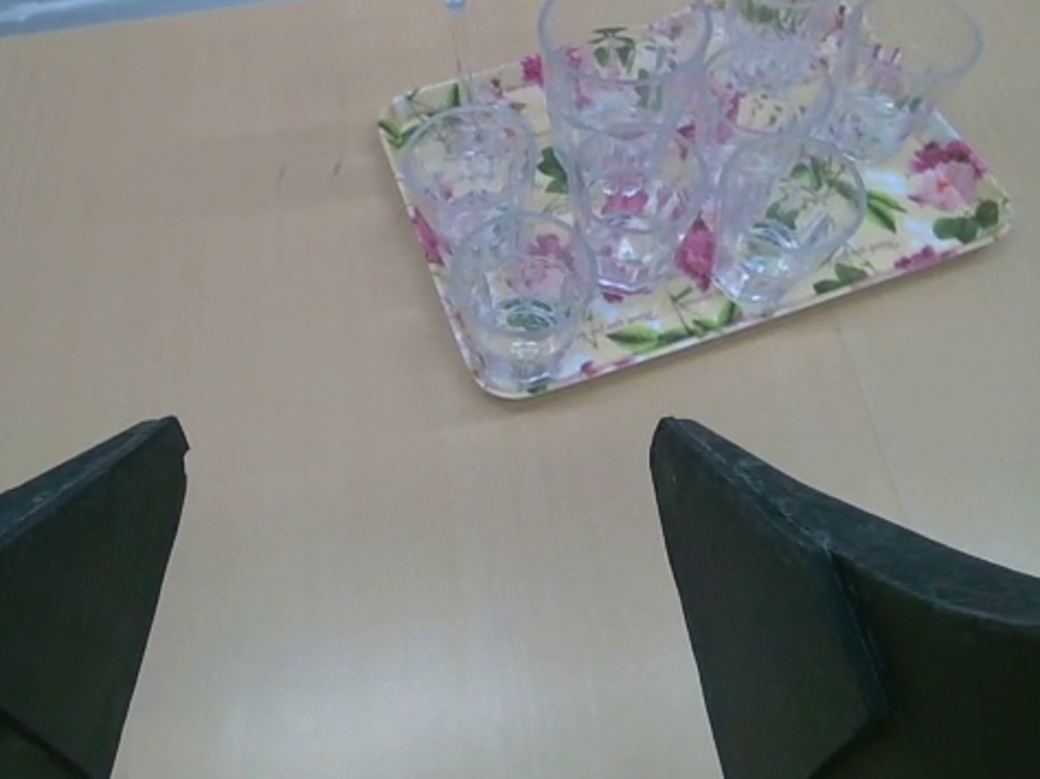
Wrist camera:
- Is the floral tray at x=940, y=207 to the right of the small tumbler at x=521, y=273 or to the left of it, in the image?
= right
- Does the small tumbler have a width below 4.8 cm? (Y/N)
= N.
